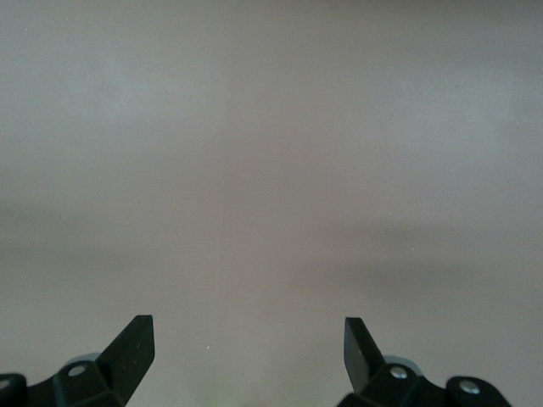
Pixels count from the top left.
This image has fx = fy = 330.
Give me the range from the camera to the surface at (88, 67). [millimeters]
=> I'd estimate 533 millimeters.
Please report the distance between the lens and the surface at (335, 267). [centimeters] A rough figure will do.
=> Around 60 centimeters.
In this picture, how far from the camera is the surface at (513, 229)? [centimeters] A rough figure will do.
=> The depth is 60 centimeters.
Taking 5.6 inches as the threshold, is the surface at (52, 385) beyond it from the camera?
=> No
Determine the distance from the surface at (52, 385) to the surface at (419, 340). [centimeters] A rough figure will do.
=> Estimated: 67 centimeters.
